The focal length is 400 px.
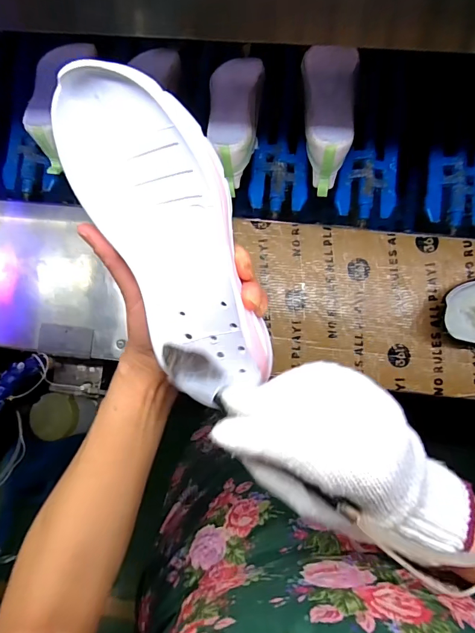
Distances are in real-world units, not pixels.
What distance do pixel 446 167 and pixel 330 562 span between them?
58.7cm

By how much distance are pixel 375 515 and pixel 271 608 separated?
0.239 ft

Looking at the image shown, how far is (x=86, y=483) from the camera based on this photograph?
0.296 m

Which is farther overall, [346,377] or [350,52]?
[350,52]

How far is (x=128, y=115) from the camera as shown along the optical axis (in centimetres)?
23.0

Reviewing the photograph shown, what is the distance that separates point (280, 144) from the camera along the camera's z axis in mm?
634

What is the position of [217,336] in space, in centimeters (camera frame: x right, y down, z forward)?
(-1.5, 1.5, 29.5)

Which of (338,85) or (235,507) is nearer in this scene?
(235,507)

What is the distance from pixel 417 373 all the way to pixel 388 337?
0.221 ft

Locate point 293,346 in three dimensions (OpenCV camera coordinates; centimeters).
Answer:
(8.4, 4.5, 59.6)

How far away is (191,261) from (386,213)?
1.517ft

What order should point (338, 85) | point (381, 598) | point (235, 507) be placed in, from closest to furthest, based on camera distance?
point (381, 598), point (235, 507), point (338, 85)

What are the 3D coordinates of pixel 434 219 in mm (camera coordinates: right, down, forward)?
(308, -152, 621)

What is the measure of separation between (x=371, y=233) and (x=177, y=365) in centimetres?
41.8

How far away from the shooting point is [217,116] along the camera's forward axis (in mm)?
564

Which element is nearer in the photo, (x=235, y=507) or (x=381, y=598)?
(x=381, y=598)

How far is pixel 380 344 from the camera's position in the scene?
589 mm

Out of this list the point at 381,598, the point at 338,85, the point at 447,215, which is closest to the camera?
the point at 381,598

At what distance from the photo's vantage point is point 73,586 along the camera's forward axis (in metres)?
0.280

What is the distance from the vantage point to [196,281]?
0.903ft

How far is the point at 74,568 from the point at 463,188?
67.7cm

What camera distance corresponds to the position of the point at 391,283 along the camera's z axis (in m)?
0.590

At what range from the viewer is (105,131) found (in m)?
0.231
